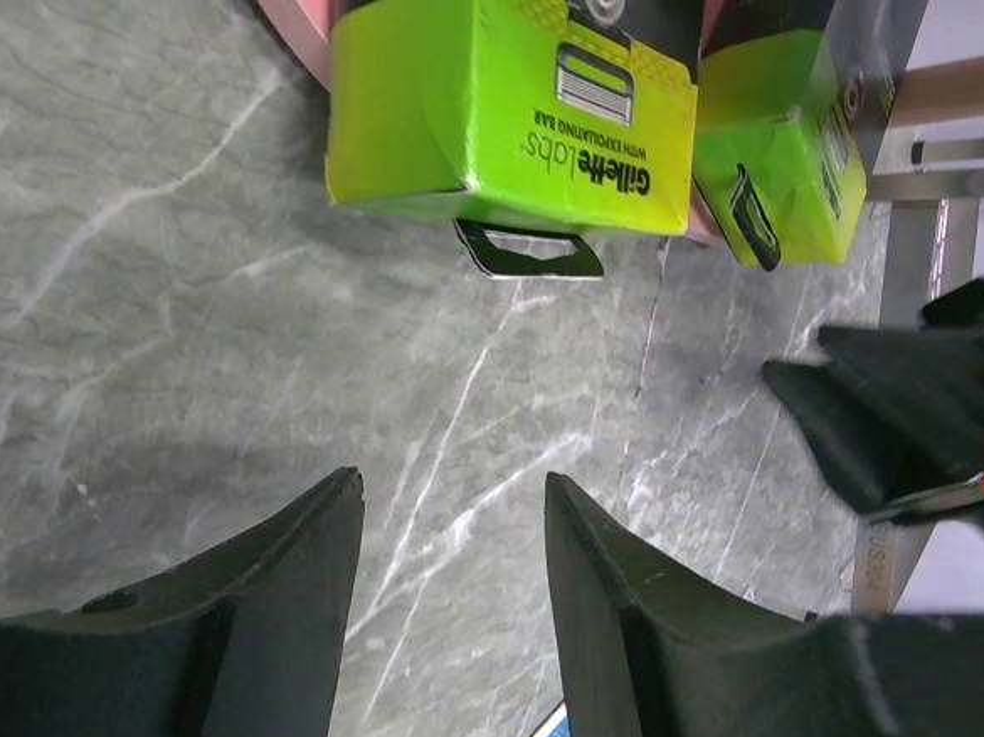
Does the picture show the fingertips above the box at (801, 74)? no
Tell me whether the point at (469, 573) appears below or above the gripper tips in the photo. below
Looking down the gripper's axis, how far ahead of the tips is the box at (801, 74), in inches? approx. 7 inches
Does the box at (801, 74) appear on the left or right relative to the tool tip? right
